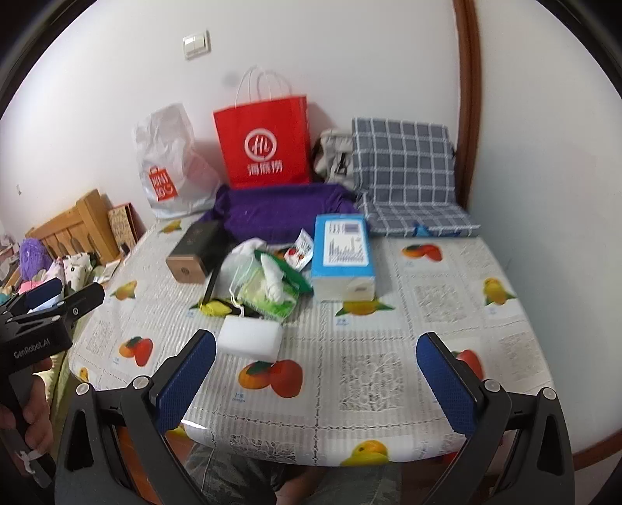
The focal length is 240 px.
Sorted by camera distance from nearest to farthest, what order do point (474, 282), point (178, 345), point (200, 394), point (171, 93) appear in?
point (200, 394) < point (178, 345) < point (474, 282) < point (171, 93)

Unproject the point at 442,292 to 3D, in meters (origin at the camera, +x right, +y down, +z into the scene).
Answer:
(0.209, 0.047, 0.353)

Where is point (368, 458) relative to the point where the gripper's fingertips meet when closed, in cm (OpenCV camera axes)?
(5.6, 17.6, 6.5)

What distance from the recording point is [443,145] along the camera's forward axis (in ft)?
1.63

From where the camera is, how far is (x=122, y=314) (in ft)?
1.17

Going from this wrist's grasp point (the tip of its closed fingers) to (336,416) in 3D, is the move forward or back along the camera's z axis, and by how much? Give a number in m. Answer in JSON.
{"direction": "forward", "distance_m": 0.103}

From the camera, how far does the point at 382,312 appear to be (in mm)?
338

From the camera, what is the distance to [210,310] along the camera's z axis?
0.34 m

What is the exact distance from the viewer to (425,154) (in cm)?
50.9

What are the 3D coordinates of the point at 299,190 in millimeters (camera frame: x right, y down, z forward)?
(-43, -197, 616)

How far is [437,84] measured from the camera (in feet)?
1.63

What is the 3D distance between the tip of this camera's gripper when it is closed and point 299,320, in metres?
0.21

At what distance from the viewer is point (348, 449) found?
20.2cm

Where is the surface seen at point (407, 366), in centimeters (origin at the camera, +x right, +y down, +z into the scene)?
(11.7, 12.9, 27.0)

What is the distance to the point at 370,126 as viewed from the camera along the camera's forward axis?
48.5cm

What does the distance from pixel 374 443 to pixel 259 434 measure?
0.13 m

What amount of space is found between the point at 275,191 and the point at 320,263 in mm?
359

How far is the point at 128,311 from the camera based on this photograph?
36.5cm

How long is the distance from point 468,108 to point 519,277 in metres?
0.51

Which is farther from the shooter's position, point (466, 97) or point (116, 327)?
point (466, 97)

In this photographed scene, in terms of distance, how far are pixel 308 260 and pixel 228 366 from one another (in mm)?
215

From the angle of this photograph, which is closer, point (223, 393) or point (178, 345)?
point (223, 393)

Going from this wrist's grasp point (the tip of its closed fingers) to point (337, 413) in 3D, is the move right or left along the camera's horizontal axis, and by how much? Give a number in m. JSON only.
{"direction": "right", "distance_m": 0.024}

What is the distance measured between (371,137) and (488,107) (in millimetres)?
399

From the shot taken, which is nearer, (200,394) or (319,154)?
(200,394)

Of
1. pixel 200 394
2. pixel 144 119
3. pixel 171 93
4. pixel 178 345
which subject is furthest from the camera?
pixel 171 93

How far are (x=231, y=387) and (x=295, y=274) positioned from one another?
20.7cm
